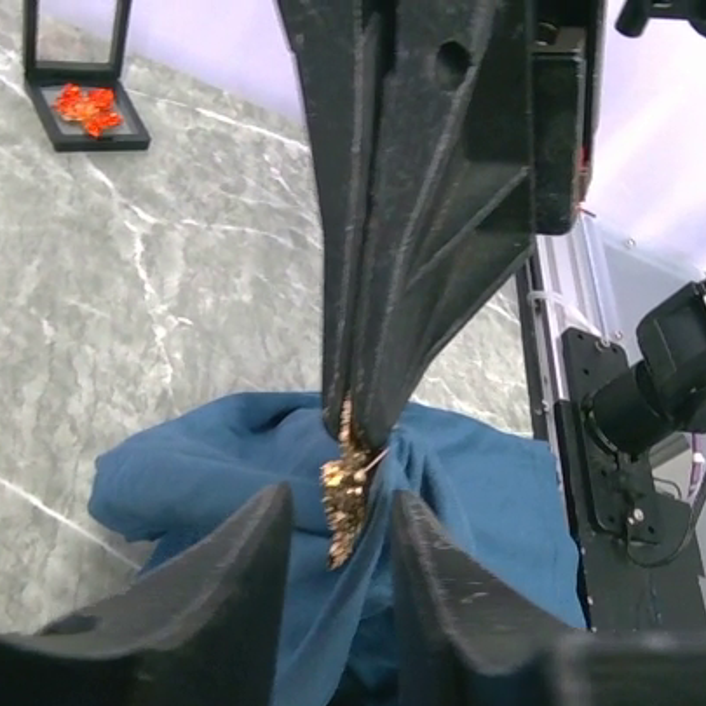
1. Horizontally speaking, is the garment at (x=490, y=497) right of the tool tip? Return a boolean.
true
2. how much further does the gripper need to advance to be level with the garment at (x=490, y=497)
around 187 millimetres
